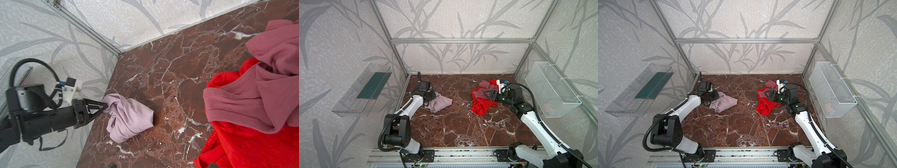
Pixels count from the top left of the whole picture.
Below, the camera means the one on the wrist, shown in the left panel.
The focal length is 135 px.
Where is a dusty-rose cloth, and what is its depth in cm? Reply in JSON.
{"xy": [284, 75], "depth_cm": 19.9}
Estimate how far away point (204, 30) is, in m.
0.466
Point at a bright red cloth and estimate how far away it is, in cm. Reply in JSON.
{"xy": [264, 158], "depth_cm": 20.1}
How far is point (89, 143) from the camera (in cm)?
67.1
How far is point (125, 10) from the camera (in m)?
0.596
